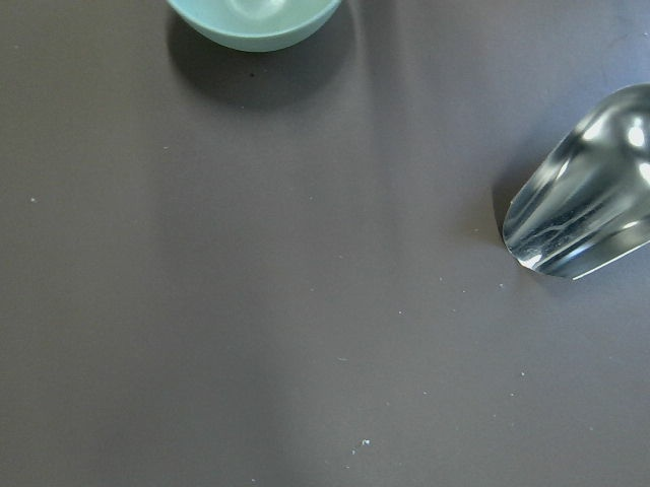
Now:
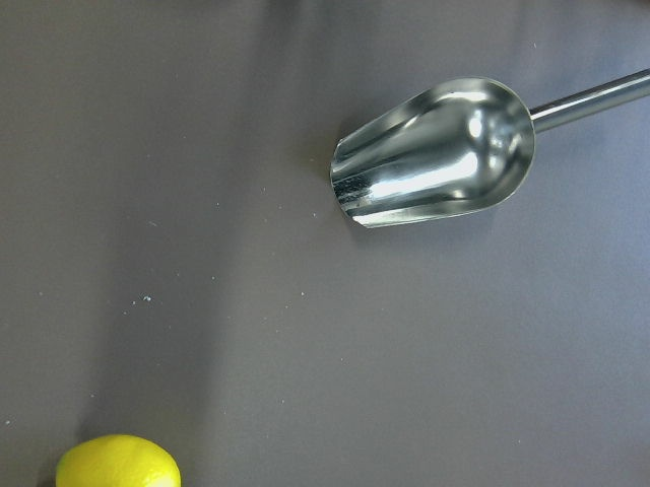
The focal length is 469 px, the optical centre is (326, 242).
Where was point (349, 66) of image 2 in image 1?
[475, 122]
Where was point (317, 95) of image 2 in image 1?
[455, 163]
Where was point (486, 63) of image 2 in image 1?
[607, 68]
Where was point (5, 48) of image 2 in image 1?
[130, 235]
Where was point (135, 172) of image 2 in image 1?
[305, 312]
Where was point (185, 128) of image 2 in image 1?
[337, 247]
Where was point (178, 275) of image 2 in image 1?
[387, 404]
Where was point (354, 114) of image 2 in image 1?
[500, 167]
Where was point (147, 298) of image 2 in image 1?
[366, 442]
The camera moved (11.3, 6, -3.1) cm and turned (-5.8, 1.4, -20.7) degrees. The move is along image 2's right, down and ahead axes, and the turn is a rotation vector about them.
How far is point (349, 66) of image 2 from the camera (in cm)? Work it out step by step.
Same point in image 1: (475, 122)
Lens distortion: small
With the camera's turn undone = (475, 122) rotated by (5.8, -1.4, 20.7) degrees = (508, 133)
Disparity in x = 508 - 349 = 159 px
Pixels from centre = 508 - 326 = 182 px
Depth = (focal length * move right - pixels from centre * move ahead) / disparity = (469 * 11.3 - 182 * (-3.1)) / 159 = (5299.7 - (-564.2)) / 159 = 5863.9 / 159 = 36.9 cm
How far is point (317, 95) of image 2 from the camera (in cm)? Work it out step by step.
Same point in image 1: (455, 163)
Lens distortion: small
With the camera's turn undone = (455, 163) rotated by (5.8, -1.4, 20.7) degrees = (473, 165)
Disparity in x = 473 - 317 = 156 px
Pixels from centre = 473 - 326 = 147 px
Depth = (focal length * move right - pixels from centre * move ahead) / disparity = (469 * 11.3 - 147 * (-3.1)) / 156 = (5299.7 - (-455.7)) / 156 = 5755.4 / 156 = 36.9 cm
